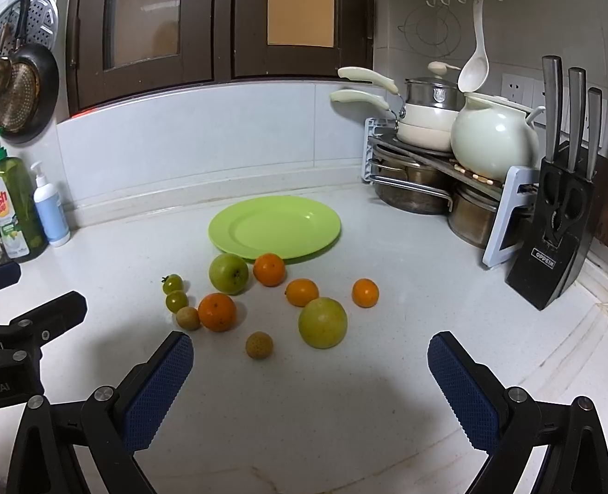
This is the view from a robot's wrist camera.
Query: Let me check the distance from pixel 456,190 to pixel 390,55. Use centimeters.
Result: About 37.5cm.
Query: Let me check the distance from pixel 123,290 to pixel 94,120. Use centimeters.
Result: About 38.4cm.
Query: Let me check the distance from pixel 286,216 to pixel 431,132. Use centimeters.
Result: About 32.1cm.
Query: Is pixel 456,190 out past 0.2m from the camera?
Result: Yes.
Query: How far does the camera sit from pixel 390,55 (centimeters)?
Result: About 55.4cm.
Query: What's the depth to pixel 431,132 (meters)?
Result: About 0.469m.
